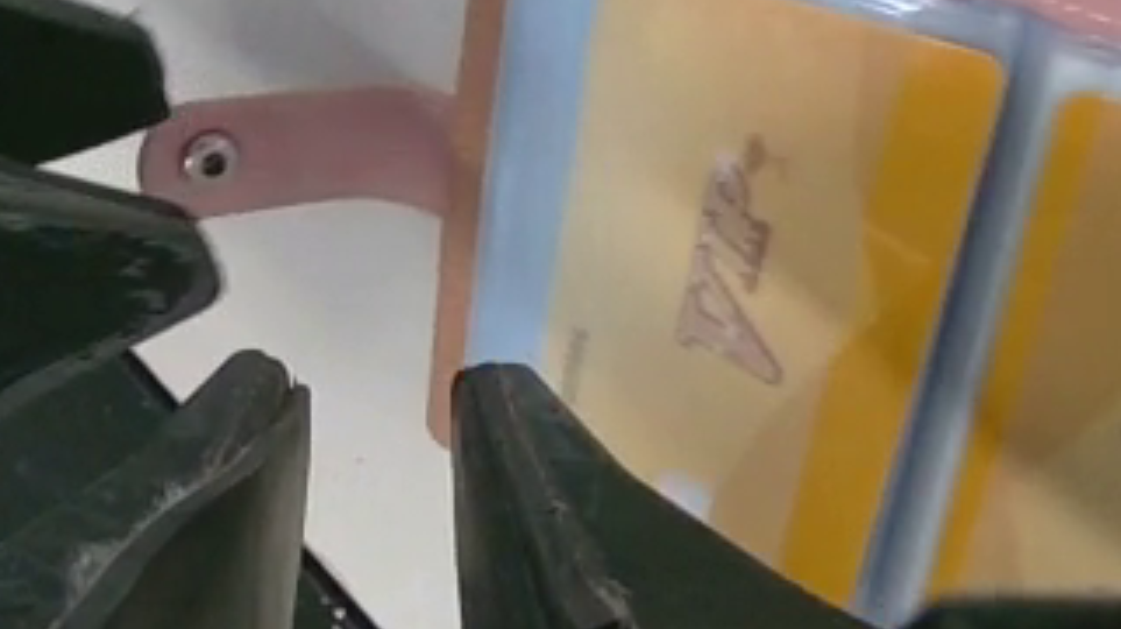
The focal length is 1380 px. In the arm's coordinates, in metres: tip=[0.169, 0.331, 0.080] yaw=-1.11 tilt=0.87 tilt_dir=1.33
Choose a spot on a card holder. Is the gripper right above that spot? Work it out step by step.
Card holder: pixel (962, 267)
Spot straight below the gripper: (682, 225)
Offset right in the image ≈ 0.038 m
Offset up in the image ≈ 0.005 m, ignoring height (the point only appears below the landing spot because of the viewpoint)
Image right, in the arm's axes = (cos(yaw), sin(yaw)) = (cos(-1.11), sin(-1.11)) = (0.445, -0.896)
Image up, in the arm's axes = (-sin(yaw), cos(yaw)) = (0.896, 0.445)
Move = offset right * image right + offset up * image up = 0.038 * (0.445, -0.896) + 0.005 * (0.896, 0.445) = (0.021, -0.032) m
New position = tip + move = (0.169, 0.331) + (0.021, -0.032) = (0.190, 0.299) m
Length of the move = sqrt(0.021^2 + (-0.032)^2) = 0.038 m
Lined up (within 0.02 m)? 0.038 >= 0.02, so no
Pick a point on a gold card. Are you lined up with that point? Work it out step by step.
Gold card: pixel (777, 162)
Spot straight below the gripper: (682, 225)
Offset right in the image ≈ 0.013 m
Offset up in the image ≈ 0.013 m
Image right, in the arm's axes = (cos(yaw), sin(yaw)) = (cos(-1.11), sin(-1.11)) = (0.445, -0.896)
Image up, in the arm's axes = (-sin(yaw), cos(yaw)) = (0.896, 0.445)
Move = offset right * image right + offset up * image up = 0.013 * (0.445, -0.896) + 0.013 * (0.896, 0.445) = (0.017, -0.006) m
New position = tip + move = (0.169, 0.331) + (0.017, -0.006) = (0.186, 0.325) m
Length of the move = sqrt(0.017^2 + (-0.006)^2) = 0.018 m
Lined up (within 0.02 m)? 0.018 < 0.02, so yes
